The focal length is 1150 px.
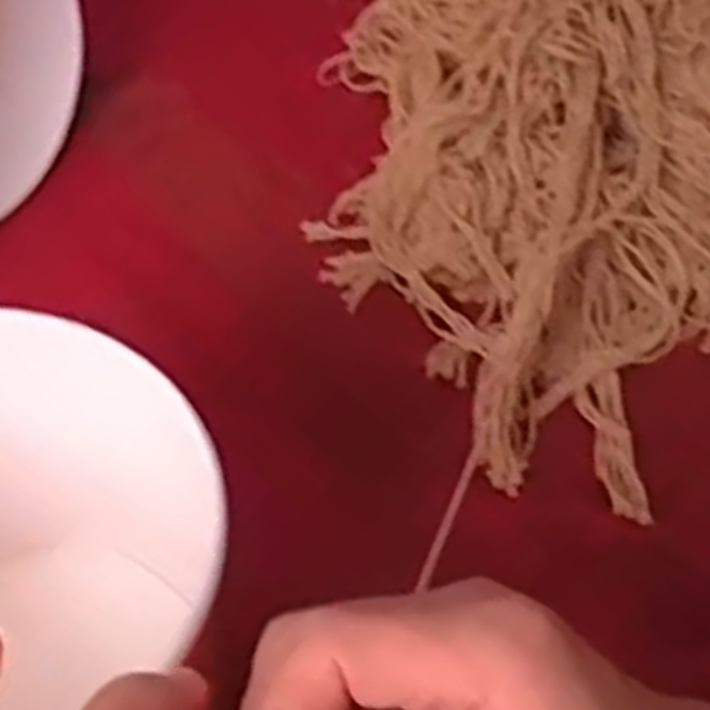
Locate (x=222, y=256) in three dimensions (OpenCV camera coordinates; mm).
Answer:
(-64, -47, 561)

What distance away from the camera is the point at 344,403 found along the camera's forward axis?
0.516m

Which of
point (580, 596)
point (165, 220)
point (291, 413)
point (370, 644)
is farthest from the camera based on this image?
point (165, 220)

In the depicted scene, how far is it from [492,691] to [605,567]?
0.228 meters

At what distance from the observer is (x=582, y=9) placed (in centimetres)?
55.2

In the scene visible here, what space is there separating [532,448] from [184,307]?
17.7cm

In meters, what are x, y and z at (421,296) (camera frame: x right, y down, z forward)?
(0.032, -0.027, 0.542)

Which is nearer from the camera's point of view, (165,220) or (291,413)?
(291,413)

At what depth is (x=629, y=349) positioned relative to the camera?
20.26 inches

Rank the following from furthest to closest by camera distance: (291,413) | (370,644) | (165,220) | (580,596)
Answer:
(165,220) > (291,413) > (580,596) > (370,644)

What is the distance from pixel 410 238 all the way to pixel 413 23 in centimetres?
12.3

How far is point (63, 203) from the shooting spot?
1.883 ft

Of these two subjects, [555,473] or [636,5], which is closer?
[555,473]

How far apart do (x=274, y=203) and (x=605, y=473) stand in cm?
21.8

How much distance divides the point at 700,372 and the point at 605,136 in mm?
136

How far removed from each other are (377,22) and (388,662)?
45.2cm

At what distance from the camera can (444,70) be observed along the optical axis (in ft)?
1.925

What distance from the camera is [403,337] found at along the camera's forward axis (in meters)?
0.538

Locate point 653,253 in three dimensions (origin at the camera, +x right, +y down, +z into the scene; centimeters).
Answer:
(14.0, -4.8, 54.1)

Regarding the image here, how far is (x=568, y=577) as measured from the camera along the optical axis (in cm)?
46.6

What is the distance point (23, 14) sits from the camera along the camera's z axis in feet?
1.829

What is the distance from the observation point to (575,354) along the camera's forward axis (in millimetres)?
518
